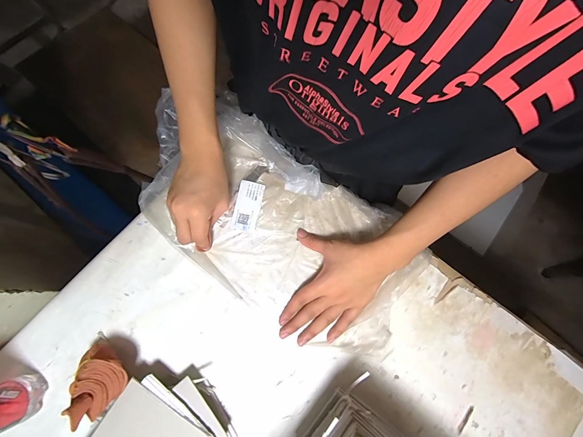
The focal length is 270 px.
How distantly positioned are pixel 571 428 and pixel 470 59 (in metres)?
0.507

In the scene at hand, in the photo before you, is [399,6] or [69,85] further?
[69,85]

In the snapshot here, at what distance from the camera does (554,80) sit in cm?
19.1

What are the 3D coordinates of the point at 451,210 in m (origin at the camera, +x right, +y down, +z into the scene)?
(0.193, -0.010, 0.329)

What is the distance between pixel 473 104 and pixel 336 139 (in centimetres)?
13.0

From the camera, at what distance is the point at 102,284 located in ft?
1.323

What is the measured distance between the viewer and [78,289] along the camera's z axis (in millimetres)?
407

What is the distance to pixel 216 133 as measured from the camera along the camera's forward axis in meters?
0.369

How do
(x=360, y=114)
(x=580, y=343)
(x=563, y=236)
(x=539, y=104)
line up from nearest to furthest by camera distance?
(x=539, y=104) < (x=360, y=114) < (x=580, y=343) < (x=563, y=236)

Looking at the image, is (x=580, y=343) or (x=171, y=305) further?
(x=580, y=343)

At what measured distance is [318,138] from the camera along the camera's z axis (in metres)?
0.335

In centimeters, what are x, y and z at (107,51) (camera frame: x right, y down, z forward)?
(-106.0, -96.3, 157.3)

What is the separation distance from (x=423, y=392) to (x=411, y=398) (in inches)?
0.76

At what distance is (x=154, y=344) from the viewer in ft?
1.282

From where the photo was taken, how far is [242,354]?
39.1cm

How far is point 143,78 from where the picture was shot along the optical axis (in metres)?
1.603

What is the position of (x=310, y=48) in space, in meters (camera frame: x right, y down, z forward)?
(0.016, -0.144, 0.231)

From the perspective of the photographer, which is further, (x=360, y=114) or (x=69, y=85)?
(x=69, y=85)

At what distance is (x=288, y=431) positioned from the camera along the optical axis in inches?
14.39

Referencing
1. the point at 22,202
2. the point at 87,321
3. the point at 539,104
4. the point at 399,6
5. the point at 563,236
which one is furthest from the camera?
the point at 563,236

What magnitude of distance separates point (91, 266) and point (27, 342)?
130 mm

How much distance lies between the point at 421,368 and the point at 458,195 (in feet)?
0.813

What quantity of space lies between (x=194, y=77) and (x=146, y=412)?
0.423m
